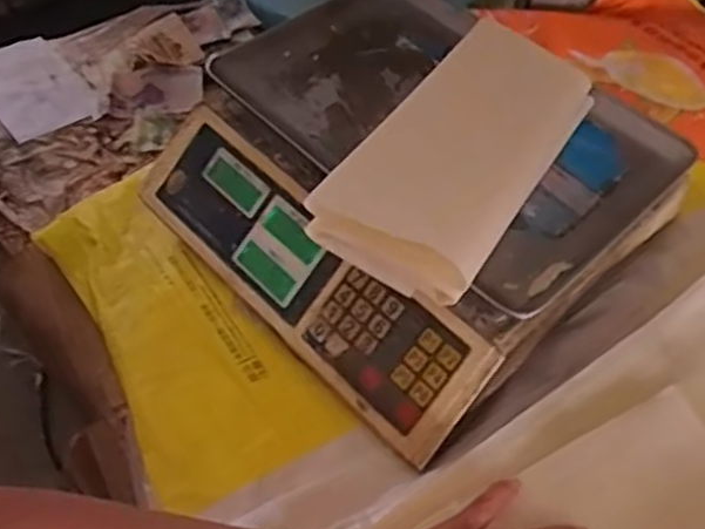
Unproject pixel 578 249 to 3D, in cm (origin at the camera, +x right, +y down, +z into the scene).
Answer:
(15.6, -1.1, 53.3)

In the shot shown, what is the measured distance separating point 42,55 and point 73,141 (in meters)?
0.159

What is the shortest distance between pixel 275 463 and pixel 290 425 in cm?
2.8

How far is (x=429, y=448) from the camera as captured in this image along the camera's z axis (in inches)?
20.58

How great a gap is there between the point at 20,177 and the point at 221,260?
1.027 feet

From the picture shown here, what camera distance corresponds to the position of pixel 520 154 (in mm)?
547

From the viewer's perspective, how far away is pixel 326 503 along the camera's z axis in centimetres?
51.0

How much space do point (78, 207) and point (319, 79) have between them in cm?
26.3

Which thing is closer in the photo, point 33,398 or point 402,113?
point 402,113

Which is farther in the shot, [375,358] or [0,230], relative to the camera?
[0,230]

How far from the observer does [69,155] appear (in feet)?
2.645

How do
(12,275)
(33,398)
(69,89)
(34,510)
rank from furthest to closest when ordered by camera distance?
(33,398)
(69,89)
(12,275)
(34,510)

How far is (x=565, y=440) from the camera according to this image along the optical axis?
0.513m

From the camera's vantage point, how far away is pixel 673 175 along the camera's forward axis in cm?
57.3

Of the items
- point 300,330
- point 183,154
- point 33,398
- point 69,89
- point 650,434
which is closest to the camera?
point 650,434

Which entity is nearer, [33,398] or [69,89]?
[69,89]

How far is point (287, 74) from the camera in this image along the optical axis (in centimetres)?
62.5

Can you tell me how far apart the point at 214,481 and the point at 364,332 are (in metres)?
0.139

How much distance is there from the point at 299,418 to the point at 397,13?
1.207 ft

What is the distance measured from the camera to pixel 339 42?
654 mm

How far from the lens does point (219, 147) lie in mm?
622

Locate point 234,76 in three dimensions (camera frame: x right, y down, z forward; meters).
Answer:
(-0.096, -0.151, 0.620)

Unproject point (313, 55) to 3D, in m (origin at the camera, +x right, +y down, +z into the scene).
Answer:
(-0.033, -0.177, 0.647)
